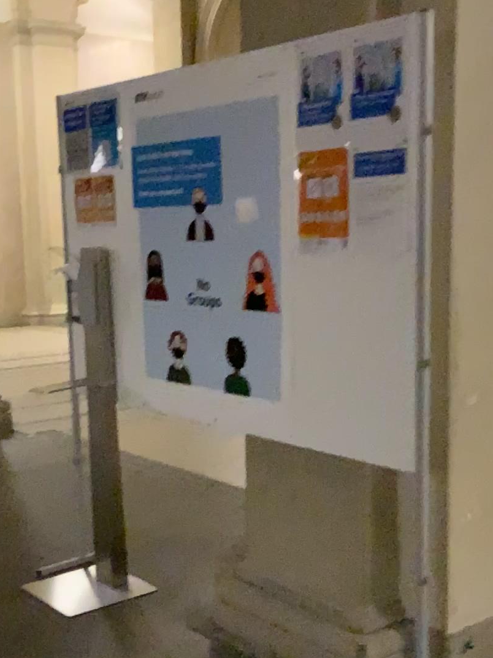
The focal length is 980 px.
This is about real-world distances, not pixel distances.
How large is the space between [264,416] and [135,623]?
3.20 feet

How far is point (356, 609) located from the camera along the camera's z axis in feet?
9.50

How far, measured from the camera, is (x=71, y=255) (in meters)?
3.80

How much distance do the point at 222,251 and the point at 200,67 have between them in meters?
0.62

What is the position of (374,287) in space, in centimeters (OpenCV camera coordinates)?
(35, -11, 271)

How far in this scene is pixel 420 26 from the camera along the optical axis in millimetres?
2661

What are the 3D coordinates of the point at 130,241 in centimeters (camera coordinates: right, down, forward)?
(-42, -32, 357)

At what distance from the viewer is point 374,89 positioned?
8.68 ft

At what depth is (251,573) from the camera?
3.25m

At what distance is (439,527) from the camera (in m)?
2.85

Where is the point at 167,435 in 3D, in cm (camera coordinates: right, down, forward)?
(-39, 53, 481)

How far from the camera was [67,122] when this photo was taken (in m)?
3.78

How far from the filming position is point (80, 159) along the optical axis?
3.74 meters

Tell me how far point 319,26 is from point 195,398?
127cm

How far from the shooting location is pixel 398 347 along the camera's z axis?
106 inches

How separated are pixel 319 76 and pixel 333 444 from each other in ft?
3.47
